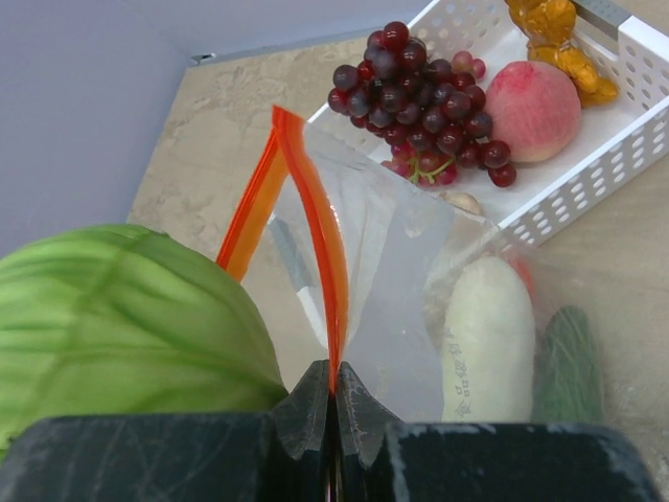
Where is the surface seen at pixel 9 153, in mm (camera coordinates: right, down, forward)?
(-451, -136, 629)

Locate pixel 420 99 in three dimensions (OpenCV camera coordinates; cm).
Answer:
(6.7, -11.7, 35.3)

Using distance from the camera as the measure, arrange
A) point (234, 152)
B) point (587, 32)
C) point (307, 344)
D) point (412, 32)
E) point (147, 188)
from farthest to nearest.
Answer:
point (147, 188), point (234, 152), point (307, 344), point (412, 32), point (587, 32)

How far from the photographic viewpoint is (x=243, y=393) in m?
0.108

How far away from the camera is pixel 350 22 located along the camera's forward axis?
567 millimetres

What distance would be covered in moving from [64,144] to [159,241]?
0.684 metres

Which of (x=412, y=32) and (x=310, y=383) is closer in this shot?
(x=310, y=383)

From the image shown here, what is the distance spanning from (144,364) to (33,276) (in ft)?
0.104

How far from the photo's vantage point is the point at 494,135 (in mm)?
345

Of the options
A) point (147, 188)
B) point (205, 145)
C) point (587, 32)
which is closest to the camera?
point (587, 32)

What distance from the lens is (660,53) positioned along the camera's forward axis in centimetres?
26.6

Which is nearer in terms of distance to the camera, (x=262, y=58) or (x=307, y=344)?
(x=307, y=344)

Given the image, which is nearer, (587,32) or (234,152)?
(587,32)

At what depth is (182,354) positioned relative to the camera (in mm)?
102

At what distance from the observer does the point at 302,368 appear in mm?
448

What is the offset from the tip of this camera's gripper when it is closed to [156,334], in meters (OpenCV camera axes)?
(-0.039, -0.019, -0.045)

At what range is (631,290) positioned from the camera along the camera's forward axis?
0.309m

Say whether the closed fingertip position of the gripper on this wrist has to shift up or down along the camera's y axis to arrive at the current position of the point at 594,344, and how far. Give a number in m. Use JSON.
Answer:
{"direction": "down", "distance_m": 0.027}

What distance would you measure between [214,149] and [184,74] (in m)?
0.216

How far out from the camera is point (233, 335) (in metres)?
0.114

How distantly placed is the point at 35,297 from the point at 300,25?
0.602 metres

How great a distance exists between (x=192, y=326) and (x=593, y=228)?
0.324 metres

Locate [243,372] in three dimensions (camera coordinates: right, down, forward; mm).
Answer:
(-22, 30, 111)

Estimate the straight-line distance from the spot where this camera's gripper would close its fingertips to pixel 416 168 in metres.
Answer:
0.286

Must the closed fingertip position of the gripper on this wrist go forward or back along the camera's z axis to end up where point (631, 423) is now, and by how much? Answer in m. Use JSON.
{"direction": "forward", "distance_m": 0.140}

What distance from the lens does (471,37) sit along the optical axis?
0.421 m
